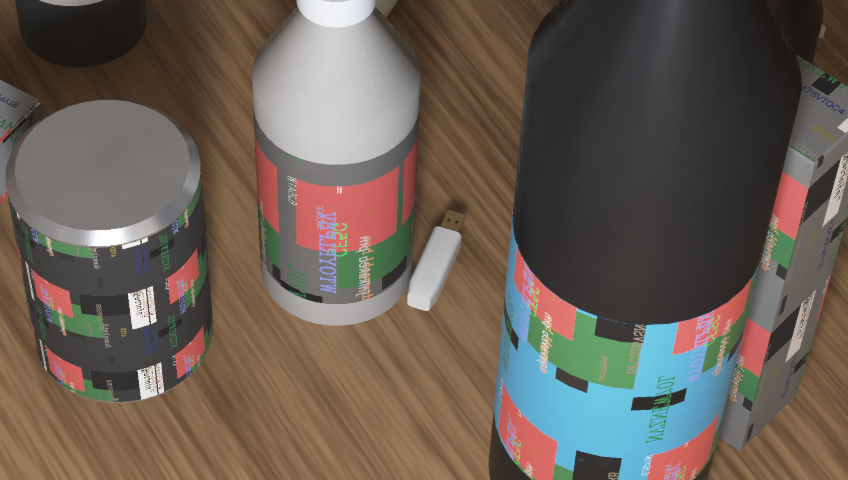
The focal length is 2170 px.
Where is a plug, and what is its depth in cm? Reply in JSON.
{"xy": [436, 262], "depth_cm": 92.3}
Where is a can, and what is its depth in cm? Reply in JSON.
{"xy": [112, 248], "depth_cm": 80.5}
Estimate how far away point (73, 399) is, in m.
0.887
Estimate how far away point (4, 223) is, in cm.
94.5
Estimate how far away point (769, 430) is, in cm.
88.8
